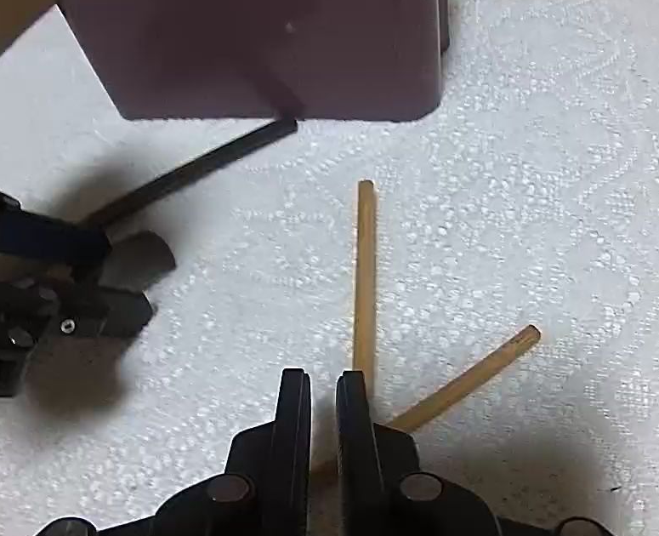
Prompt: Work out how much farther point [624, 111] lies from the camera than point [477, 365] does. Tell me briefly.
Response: Around 4.9 centimetres deeper.

